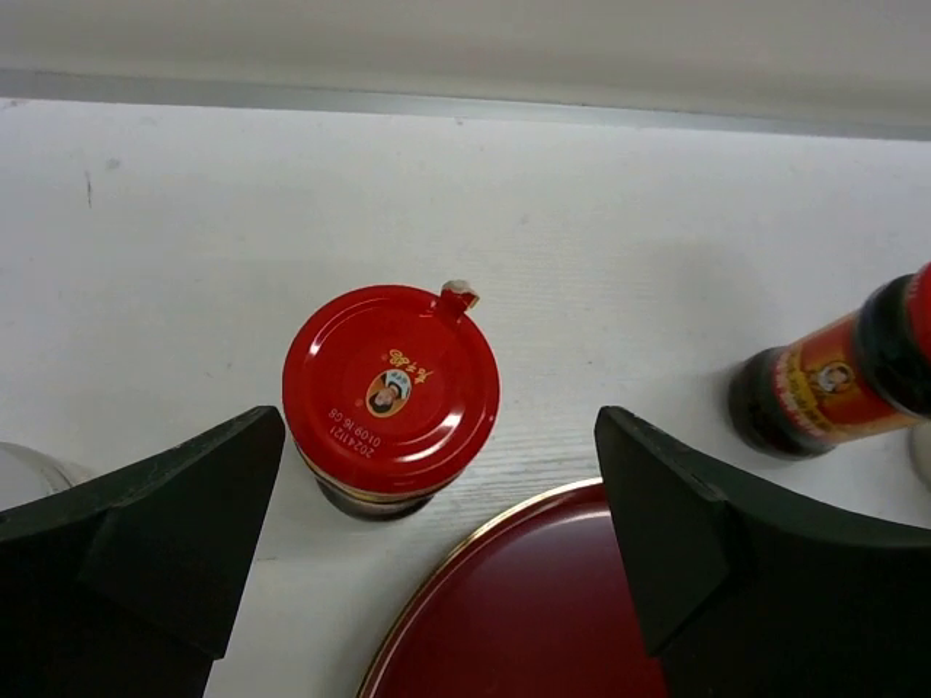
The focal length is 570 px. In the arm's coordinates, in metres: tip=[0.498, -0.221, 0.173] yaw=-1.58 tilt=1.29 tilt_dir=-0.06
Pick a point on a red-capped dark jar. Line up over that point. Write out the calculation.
Red-capped dark jar: at (393, 393)
Spot straight below the gripper: (426, 438)
Offset right in the picture ~ -0.010 m
Offset up in the picture ~ 0.013 m
Picture right, in the arm's axes = (cos(yaw), sin(yaw)) = (cos(-1.58), sin(-1.58)) = (-0.009, -1.000)
Picture up, in the arm's axes = (-sin(yaw), cos(yaw)) = (1.000, -0.009)
Move = offset right * picture right + offset up * picture up = -0.010 * (-0.009, -1.000) + 0.013 * (1.000, -0.009) = (0.013, 0.010) m
New position = tip + move = (0.498, -0.221) + (0.013, 0.010) = (0.511, -0.211) m
Distance to move = sqrt(0.013**2 + 0.010**2) = 0.016 m
Lined up already (within 0.02 m)? 0.016 < 0.02, so yes
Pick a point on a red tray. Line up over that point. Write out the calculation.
Red tray: at (525, 614)
Spot straight below the gripper: (426, 438)
Offset right in the picture ~ 0.067 m
Offset up in the picture ~ -0.050 m
Picture right, in the arm's axes = (cos(yaw), sin(yaw)) = (cos(-1.58), sin(-1.58)) = (-0.009, -1.000)
Picture up, in the arm's axes = (-sin(yaw), cos(yaw)) = (1.000, -0.009)
Move = offset right * picture right + offset up * picture up = 0.067 * (-0.009, -1.000) + (-0.050) * (1.000, -0.009) = (-0.051, -0.067) m
New position = tip + move = (0.498, -0.221) + (-0.051, -0.067) = (0.447, -0.288) m
Distance to move = sqrt((-0.051)**2 + (-0.067)**2) = 0.084 m
Lined up already (within 0.02 m)? 0.084 >= 0.02, so no
